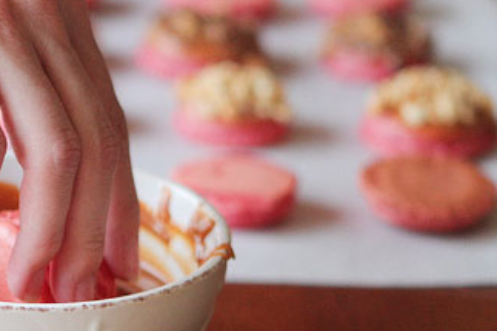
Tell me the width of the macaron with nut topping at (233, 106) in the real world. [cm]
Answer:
4.9 cm
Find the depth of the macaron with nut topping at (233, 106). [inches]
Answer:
28.5 in
